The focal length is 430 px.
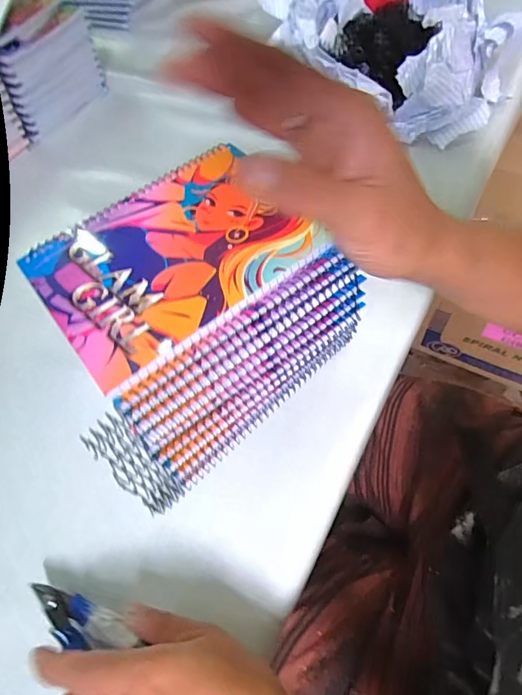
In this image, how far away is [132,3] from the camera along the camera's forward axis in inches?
29.80

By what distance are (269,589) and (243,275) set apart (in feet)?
0.694

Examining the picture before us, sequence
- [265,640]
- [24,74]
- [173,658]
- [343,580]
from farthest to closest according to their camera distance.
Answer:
[24,74]
[343,580]
[265,640]
[173,658]

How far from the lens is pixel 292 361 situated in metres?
0.320

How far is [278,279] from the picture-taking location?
28.0 centimetres

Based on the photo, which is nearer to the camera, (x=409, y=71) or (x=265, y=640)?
(x=265, y=640)

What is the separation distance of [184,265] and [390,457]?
1.051 feet

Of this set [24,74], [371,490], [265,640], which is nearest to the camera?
[265,640]

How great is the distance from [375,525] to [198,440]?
0.903 ft

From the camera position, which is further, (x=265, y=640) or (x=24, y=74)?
(x=24, y=74)

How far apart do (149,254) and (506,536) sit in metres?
0.352

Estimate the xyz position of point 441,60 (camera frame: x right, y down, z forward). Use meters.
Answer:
(0.205, -0.324, 0.484)

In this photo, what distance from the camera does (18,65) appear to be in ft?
1.788

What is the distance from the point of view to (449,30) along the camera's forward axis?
0.479 m

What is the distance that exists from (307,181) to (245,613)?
0.873 feet

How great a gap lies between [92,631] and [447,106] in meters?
0.610

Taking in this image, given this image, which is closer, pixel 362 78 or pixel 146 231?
pixel 146 231

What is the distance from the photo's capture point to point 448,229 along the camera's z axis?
0.201m

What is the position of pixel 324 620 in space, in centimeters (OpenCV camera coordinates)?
(5.8, 25.0, 39.2)

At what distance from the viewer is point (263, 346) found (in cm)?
29.4

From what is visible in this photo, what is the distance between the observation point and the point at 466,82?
0.503m

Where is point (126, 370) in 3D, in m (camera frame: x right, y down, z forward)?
(-0.079, 0.013, 0.251)

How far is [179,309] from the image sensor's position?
0.897 ft
